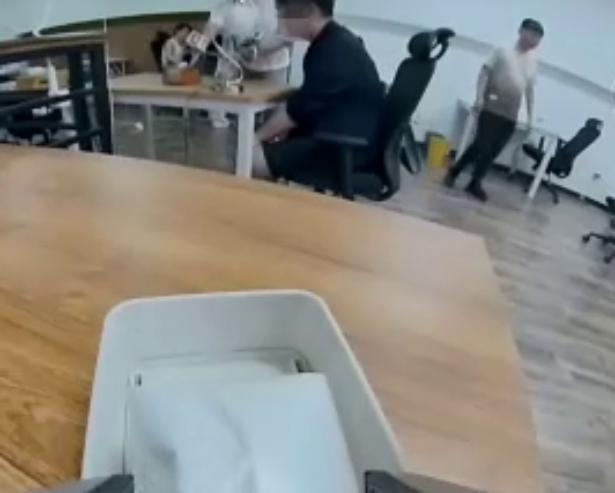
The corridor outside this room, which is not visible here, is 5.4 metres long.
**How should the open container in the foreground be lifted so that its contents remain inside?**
It should be held by opposite sides and kept level while it is lifted.

**Quick one: depth of the white rectangular plastic container @ <206, 322>, in millimeters?**
Its depth is about 198mm.

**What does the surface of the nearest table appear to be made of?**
The surface appears to be made of wood or a wood-effect material.

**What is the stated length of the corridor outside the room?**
5.4 metres

**How far into the scene is the spot at pixel <435, 128>, counting from the camera, in millimeters?**
4400mm from the camera.

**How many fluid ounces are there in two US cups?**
There are 16 US fluid ounces in two US cups.

**Camera distance of the spot at pixel <306, 105>, in millimeters?**
Somewhere near 1500mm.

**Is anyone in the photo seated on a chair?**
Yes, one person is.

